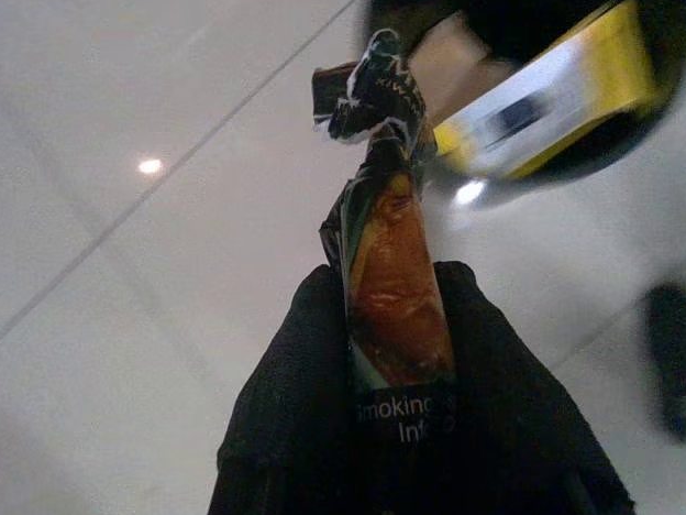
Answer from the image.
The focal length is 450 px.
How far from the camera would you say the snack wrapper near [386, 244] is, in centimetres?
around 7.2 cm
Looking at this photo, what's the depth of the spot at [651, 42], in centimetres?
around 35.2 cm
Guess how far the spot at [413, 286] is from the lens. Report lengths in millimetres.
around 69 mm
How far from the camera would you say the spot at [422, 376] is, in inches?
around 2.5 in
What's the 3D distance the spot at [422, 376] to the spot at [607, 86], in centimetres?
around 42.1 cm
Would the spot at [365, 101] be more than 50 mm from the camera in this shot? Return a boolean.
true
